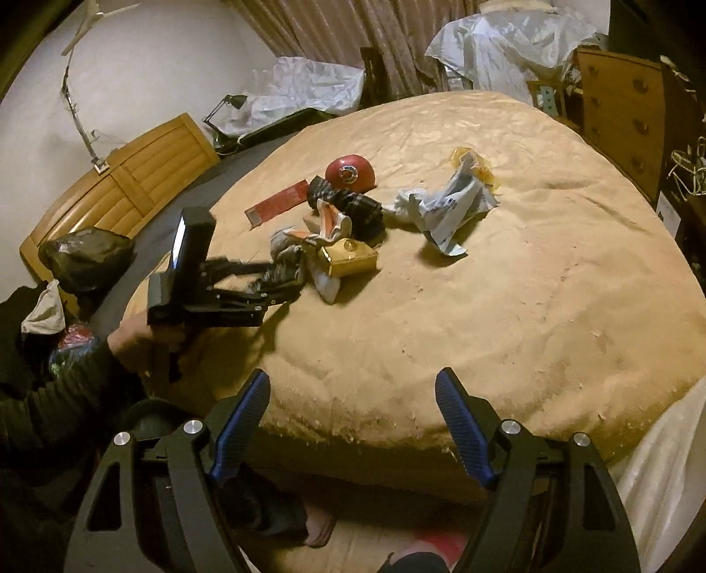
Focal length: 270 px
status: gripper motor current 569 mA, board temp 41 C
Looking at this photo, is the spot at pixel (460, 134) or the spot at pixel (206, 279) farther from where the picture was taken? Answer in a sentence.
The spot at pixel (460, 134) sits farther back.

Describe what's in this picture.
A gripper's two fingers point toward a bed with a tan cover and a small pile of mixed items on it, while a person at the left holds another black gripper device reaching into the pile.

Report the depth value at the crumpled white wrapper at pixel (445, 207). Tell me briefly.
Around 0.257m.

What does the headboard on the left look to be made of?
The headboard looks like it's made of wood.

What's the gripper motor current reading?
The gripper motor current is 569 mA.

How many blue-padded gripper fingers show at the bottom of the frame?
There are two blue-padded gripper fingers.

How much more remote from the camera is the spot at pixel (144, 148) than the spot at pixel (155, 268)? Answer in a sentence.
It's 0.510m farther away.

